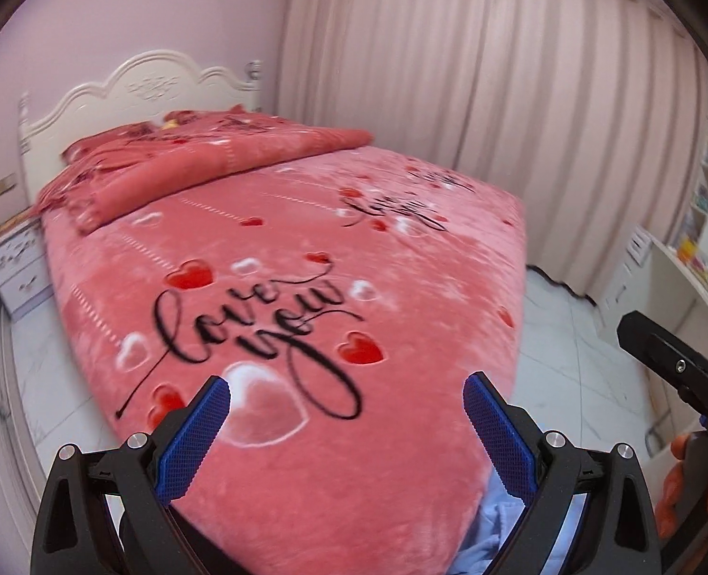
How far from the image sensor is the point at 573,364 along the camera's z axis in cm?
113.3

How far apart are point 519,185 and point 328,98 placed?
5.021 feet

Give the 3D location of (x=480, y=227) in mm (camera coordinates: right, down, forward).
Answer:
(380, -184, 810)

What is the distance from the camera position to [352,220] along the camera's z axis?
0.690 m

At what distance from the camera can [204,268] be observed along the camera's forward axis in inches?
17.76

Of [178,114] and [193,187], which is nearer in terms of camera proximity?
[193,187]

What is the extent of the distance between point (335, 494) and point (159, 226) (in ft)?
2.135

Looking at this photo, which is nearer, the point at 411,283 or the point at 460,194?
the point at 411,283

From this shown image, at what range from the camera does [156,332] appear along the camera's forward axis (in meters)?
0.320

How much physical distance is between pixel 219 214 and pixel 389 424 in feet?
1.985

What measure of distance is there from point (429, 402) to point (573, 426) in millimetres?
1075

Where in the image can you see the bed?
(300,269)

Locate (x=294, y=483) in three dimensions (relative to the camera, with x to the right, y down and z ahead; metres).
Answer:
(-0.051, 0.169, 0.208)

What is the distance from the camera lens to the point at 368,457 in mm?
240

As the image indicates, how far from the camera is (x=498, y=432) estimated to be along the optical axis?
0.257 ft

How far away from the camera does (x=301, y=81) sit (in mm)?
1938

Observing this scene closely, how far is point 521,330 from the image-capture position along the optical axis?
0.499 m

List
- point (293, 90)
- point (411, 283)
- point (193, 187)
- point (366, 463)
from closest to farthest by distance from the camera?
point (366, 463)
point (411, 283)
point (193, 187)
point (293, 90)
